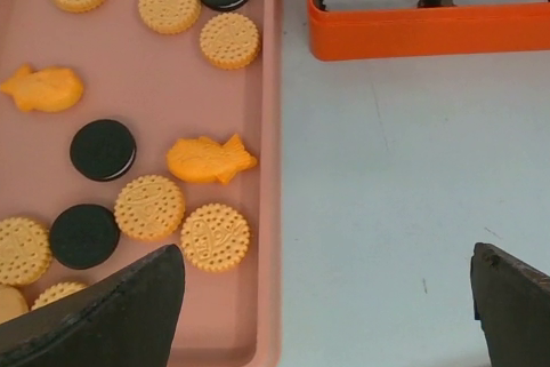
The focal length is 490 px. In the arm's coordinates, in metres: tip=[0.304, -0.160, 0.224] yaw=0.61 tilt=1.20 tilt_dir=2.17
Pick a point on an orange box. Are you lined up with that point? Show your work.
Orange box: pixel (514, 28)
Going straight down, the gripper lands at: (322, 317)
Gap right in the picture ~ 0.151 m
Gap up in the picture ~ 0.216 m
Picture right, in the arm's axes = (cos(yaw), sin(yaw)) = (cos(0.61), sin(0.61)) = (0.820, 0.573)
Picture up, in the arm's axes = (-sin(yaw), cos(yaw)) = (-0.573, 0.820)
Move = gap right * picture right + gap up * picture up = 0.151 * (0.820, 0.573) + 0.216 * (-0.573, 0.820) = (0.000, 0.264) m
Target = tip + move = (0.304, -0.160) + (0.000, 0.264) = (0.304, 0.104) m
Length of the move = sqrt(0.000**2 + 0.264**2) = 0.264 m
Lined up (within 0.02 m)? 0.264 >= 0.02, so no
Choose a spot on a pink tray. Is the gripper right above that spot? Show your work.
Pink tray: pixel (268, 94)
Going straight down, the gripper lands at: (322, 317)
Gap right in the picture ~ -0.039 m
Gap up in the picture ~ 0.157 m
Picture right, in the arm's axes = (cos(yaw), sin(yaw)) = (cos(0.61), sin(0.61)) = (0.820, 0.573)
Picture up, in the arm's axes = (-sin(yaw), cos(yaw)) = (-0.573, 0.820)
Move = gap right * picture right + gap up * picture up = -0.039 * (0.820, 0.573) + 0.157 * (-0.573, 0.820) = (-0.122, 0.106) m
Target = tip + move = (0.304, -0.160) + (-0.122, 0.106) = (0.182, -0.054) m
Length of the move = sqrt((-0.122)**2 + 0.106**2) = 0.162 m
Lined up (within 0.02 m)? 0.162 >= 0.02, so no
